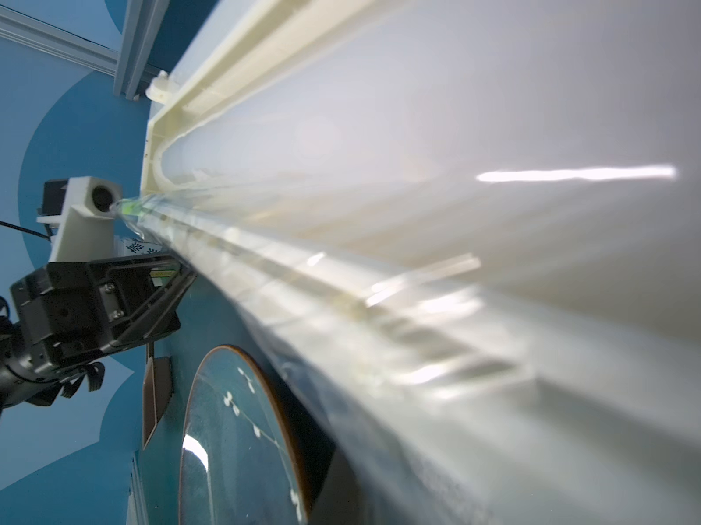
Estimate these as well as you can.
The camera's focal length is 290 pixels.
point (116, 431)/point (18, 165) farther from lens: point (116, 431)
deeper object, point (352, 471) vs point (77, 476): point (77, 476)
greater camera distance (point (81, 115), point (133, 40)): point (81, 115)
point (8, 509) depth: 55 centimetres
